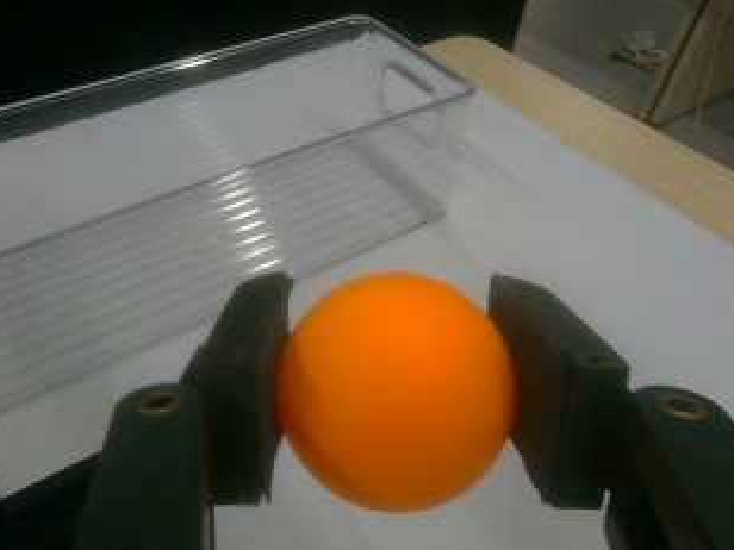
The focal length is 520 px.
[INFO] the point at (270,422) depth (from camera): 6.8 centimetres
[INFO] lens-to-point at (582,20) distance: 211.3 centimetres
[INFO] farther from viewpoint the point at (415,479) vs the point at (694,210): the point at (694,210)
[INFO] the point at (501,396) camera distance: 7.3 centimetres
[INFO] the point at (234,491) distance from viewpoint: 6.2 centimetres
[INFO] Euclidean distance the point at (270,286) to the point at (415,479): 3.8 centimetres
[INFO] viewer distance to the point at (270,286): 8.6 centimetres
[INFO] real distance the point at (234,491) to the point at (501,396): 3.8 centimetres
